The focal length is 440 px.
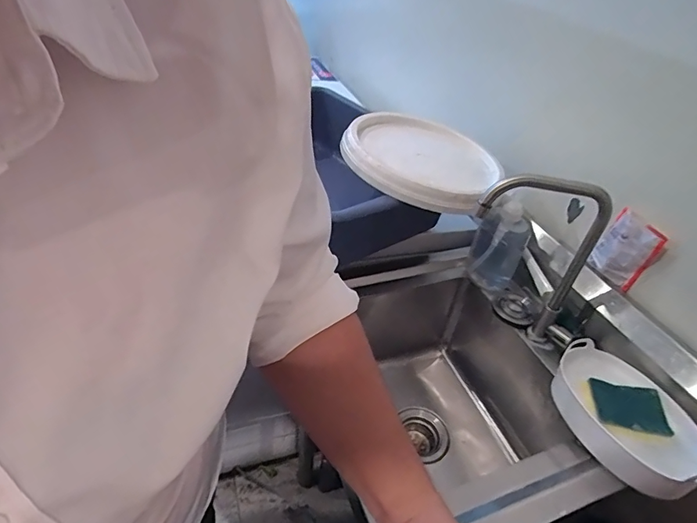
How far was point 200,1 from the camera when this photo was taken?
195 mm

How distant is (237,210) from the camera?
231mm

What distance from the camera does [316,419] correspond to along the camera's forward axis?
1.225ft

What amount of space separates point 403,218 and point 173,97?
2.510 feet

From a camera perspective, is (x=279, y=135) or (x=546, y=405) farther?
(x=546, y=405)

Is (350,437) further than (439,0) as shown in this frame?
No

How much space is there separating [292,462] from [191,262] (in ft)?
4.185

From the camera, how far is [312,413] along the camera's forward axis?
37.4 centimetres

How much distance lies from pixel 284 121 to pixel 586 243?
0.589m

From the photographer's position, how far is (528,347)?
76.0cm

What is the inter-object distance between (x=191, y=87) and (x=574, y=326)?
72.0 cm

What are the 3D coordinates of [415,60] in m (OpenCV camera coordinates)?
(0.174, -0.526, 1.144)

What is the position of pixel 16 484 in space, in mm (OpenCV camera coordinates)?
(-130, 87, 170)

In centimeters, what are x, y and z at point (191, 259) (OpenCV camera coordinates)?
(-7.8, -0.1, 21.7)

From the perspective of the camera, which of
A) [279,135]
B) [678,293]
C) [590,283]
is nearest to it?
[279,135]

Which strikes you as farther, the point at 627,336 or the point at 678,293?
the point at 627,336

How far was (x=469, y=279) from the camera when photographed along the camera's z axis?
858mm

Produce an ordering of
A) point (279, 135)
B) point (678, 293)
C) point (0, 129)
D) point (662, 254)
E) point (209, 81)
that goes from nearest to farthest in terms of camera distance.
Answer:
point (0, 129) < point (209, 81) < point (279, 135) < point (678, 293) < point (662, 254)

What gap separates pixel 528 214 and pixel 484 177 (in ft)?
0.380

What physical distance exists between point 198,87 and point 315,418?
27.8cm

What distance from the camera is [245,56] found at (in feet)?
0.704

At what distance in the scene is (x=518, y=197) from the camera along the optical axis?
2.538 feet

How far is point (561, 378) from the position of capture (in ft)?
2.093
